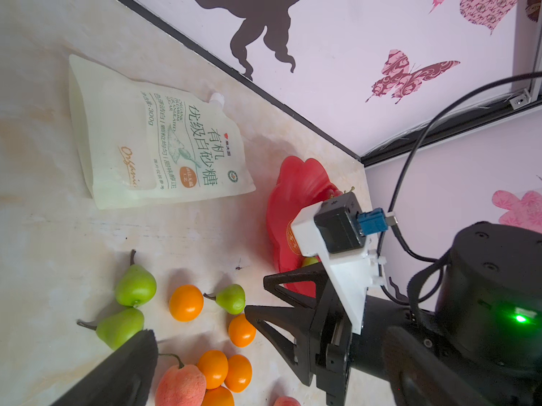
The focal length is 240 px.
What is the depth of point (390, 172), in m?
0.81
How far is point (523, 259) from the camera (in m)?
0.13
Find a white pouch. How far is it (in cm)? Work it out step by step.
Pixel: (159, 143)
Endpoints: (74, 133), (228, 118)
Size in pixels = √((228 − 74)² + (133 − 118)²) = 155 px
Physical size ≈ 18.4 cm
Distance = focal length × physical size ÷ size in pixels = 240 × 18.4 ÷ 155 = 28.5 cm
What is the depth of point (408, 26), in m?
0.43
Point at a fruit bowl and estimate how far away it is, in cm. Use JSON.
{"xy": [304, 187], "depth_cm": 45.7}
